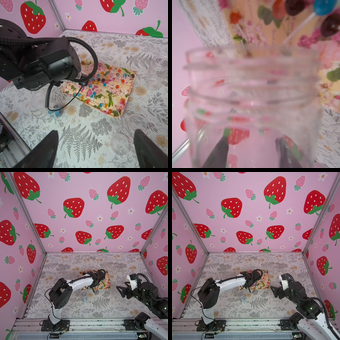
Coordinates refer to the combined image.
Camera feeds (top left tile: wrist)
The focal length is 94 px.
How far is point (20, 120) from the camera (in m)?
0.429
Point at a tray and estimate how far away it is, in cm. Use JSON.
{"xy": [127, 90], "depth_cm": 38.2}
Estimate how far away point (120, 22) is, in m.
0.597
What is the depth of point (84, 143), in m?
0.316
